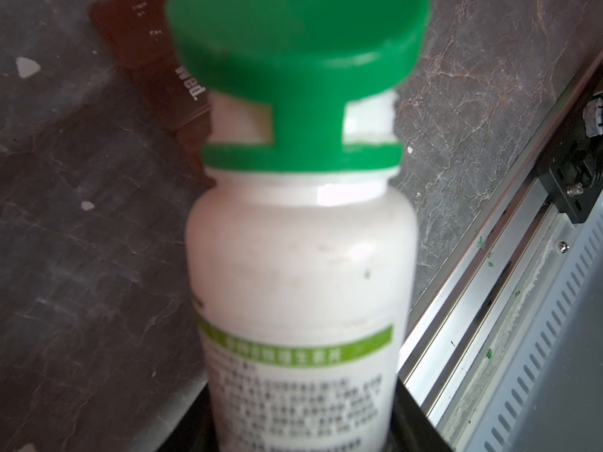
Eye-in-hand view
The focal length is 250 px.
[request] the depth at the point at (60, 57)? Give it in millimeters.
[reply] 120
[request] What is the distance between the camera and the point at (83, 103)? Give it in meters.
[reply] 0.122
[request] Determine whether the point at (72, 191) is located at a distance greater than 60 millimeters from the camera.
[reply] yes
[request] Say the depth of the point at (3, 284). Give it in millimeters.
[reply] 109
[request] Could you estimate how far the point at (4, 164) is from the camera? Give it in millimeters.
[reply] 111
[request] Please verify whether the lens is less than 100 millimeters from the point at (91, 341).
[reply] no
